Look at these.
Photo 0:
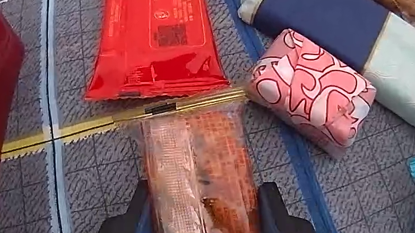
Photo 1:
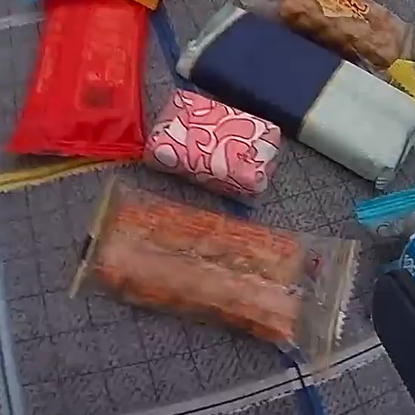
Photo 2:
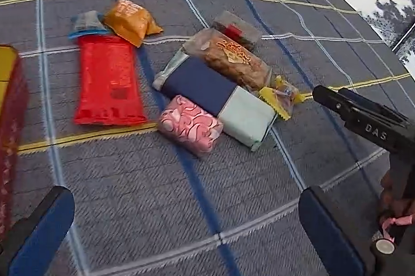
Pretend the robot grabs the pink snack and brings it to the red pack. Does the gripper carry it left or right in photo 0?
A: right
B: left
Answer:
B: left
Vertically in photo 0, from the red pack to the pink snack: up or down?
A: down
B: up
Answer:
A: down
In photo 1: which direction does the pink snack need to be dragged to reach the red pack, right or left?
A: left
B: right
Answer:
A: left
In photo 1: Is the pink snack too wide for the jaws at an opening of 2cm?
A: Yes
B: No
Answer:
A: Yes
